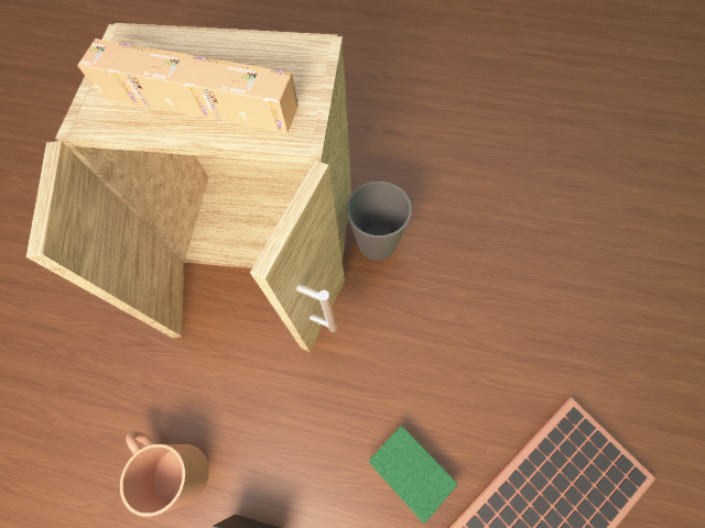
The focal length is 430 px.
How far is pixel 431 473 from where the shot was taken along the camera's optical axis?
0.532 meters

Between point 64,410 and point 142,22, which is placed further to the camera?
point 142,22

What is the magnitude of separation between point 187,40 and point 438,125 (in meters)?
0.460

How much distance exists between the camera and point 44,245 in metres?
0.365

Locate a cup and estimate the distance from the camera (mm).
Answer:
(378,218), 677 mm

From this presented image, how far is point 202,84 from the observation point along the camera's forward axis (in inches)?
14.73

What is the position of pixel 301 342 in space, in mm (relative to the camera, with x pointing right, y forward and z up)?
(-68, 572, -105)

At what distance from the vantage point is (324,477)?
557 millimetres

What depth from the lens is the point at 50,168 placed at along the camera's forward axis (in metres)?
0.395

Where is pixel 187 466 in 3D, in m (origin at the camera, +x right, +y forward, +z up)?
(-0.193, 0.503, -0.238)

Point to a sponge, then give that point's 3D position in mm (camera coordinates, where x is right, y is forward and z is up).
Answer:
(412, 473), at (75, 532, -261)

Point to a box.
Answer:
(192, 85)

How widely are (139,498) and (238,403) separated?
155 mm

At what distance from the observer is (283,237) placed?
360 millimetres

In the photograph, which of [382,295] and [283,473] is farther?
[382,295]

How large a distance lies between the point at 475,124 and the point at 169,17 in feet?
2.241

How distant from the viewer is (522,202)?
27.85 inches

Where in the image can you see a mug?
[161, 475]

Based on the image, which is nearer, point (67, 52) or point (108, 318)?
point (108, 318)

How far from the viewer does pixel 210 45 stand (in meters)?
0.451

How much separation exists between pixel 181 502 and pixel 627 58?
1.043 meters
